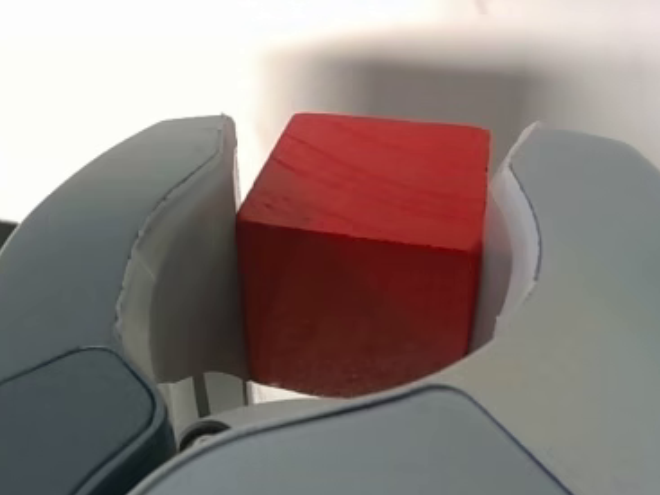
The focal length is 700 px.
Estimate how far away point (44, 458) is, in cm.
6.6
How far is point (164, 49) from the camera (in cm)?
21.8
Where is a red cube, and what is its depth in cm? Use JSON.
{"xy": [364, 213], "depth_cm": 10.9}
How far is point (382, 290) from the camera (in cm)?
10.9
